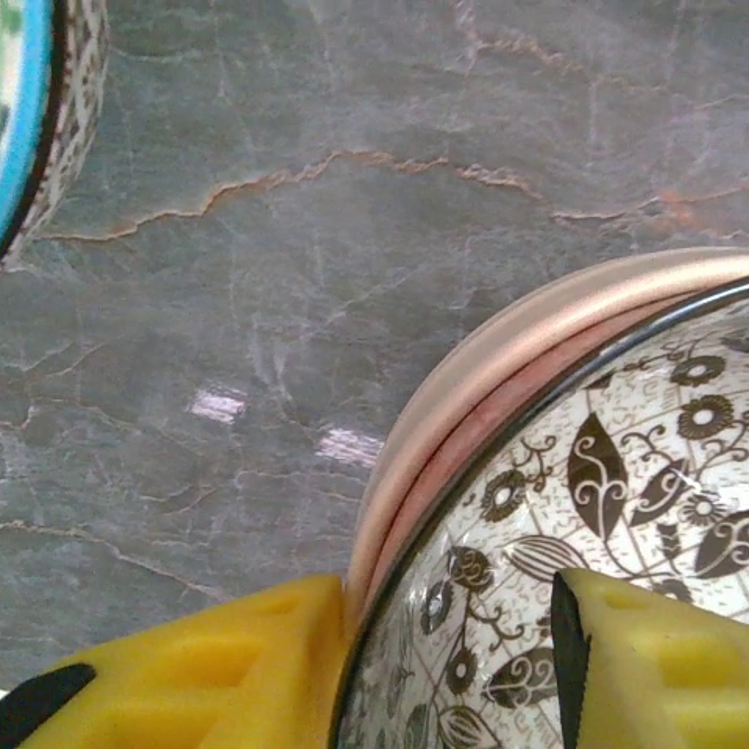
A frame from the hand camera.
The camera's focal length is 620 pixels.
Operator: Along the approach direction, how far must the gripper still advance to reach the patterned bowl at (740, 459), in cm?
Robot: 3.2 cm
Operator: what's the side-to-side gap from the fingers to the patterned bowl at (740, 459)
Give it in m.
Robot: 0.056 m to the right
